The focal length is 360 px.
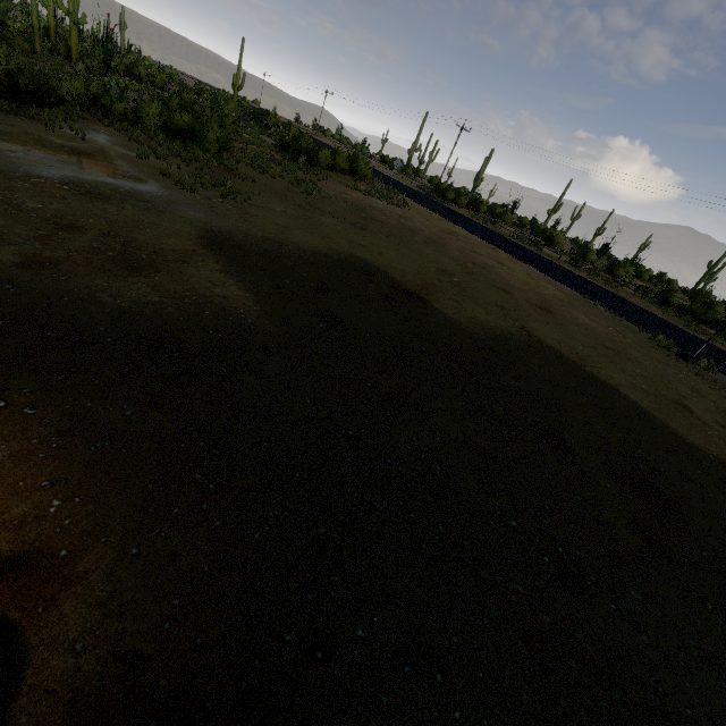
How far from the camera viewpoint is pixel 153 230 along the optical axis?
8.23 metres

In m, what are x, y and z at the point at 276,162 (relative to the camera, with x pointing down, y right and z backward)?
(-12.74, -5.52, -23.09)

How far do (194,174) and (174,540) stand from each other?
1456cm

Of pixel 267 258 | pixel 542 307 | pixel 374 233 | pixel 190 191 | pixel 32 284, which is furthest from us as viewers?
pixel 374 233

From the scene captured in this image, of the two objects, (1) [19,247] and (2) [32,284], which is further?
(1) [19,247]

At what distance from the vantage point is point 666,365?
45.3 ft

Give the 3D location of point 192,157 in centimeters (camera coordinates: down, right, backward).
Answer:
(-919, -762, -1620)

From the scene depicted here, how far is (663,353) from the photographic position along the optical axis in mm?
15094

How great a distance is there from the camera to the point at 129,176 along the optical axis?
37.6 feet

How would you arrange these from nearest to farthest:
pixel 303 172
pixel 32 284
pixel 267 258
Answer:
pixel 32 284, pixel 267 258, pixel 303 172

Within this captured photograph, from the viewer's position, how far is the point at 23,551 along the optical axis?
2561 mm

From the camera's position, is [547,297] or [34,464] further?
[547,297]

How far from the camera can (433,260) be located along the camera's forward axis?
1569 centimetres

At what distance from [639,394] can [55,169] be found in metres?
17.0

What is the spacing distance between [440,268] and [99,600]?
14555 mm

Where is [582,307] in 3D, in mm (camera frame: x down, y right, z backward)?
(-2664, 10629, -17578)

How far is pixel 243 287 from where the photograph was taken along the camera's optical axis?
729cm

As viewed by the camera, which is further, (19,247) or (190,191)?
(190,191)

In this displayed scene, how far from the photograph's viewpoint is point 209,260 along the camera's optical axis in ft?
25.8

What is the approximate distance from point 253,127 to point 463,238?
2977cm

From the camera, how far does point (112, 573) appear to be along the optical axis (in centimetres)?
264

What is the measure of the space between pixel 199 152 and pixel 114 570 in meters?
18.2

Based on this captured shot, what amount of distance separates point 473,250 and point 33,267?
1993cm
